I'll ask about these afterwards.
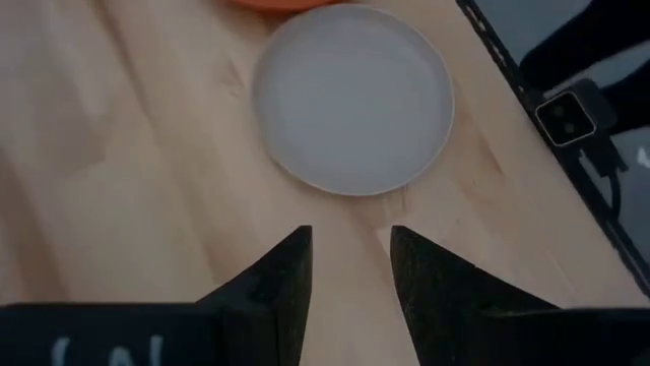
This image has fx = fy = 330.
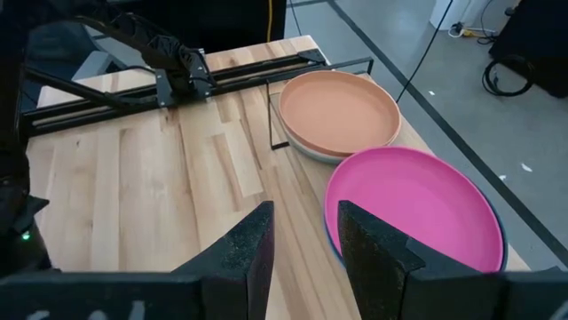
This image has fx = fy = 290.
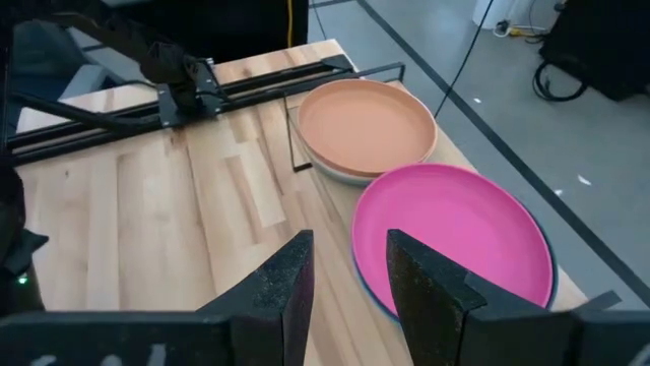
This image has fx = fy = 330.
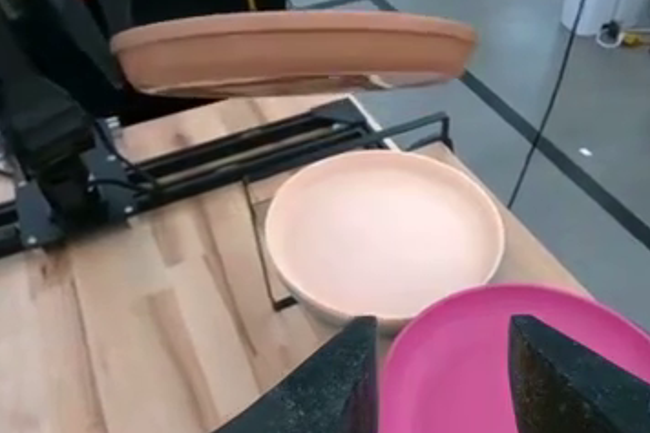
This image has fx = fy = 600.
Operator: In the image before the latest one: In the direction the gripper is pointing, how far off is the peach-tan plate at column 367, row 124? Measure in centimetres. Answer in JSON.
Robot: {"answer_cm": 38.9}
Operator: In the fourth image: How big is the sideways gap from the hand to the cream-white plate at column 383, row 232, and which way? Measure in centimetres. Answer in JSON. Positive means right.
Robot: {"right_cm": -2.1}
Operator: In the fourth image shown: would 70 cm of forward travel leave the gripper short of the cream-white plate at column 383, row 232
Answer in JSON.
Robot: {"answer": false}
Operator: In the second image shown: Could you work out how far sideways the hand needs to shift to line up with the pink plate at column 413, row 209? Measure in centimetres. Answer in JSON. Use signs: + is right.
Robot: {"right_cm": 14.7}
